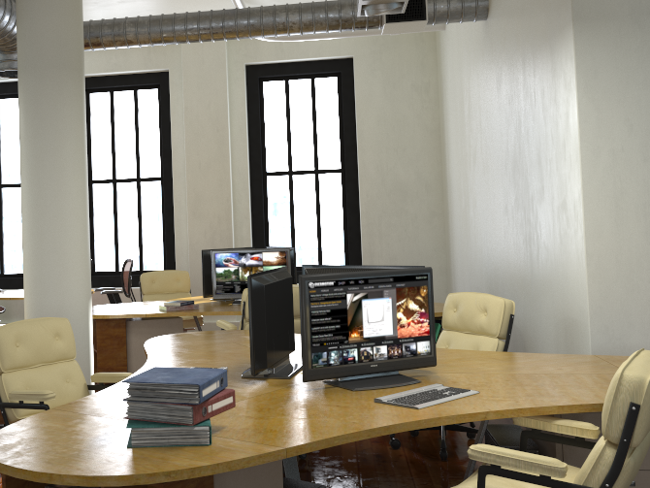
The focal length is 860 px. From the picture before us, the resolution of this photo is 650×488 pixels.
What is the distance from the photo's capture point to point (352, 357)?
4.33 m

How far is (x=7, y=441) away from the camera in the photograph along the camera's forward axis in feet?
10.5

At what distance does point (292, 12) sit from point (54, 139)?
11.0ft

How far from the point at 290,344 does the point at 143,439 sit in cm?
186

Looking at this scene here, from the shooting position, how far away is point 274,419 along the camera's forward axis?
11.8ft

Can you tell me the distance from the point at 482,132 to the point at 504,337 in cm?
375

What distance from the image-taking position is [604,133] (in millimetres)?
5832

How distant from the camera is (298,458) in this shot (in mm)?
5807

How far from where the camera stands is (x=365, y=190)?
12.8 m

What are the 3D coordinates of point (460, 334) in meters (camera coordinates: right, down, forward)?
(0.91, 0.62, 6.30)

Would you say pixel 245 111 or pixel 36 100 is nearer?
pixel 36 100

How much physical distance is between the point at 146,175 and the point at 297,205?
3618mm

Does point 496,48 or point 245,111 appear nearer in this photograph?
point 496,48

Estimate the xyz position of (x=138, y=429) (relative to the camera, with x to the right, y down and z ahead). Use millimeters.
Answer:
(-683, 682, 3134)

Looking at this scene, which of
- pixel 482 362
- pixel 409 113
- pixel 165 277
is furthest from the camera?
pixel 409 113

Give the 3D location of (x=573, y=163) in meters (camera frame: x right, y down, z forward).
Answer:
(1.58, -0.53, 5.98)

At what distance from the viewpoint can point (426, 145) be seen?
12734 mm

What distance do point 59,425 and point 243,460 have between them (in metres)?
0.92

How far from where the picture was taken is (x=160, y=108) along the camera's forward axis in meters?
13.1

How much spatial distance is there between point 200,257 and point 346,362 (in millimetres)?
8476

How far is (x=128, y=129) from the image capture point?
63.1ft

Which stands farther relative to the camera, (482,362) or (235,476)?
(482,362)

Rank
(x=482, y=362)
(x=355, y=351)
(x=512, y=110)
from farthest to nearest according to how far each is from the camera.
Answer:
(x=512, y=110) > (x=482, y=362) > (x=355, y=351)
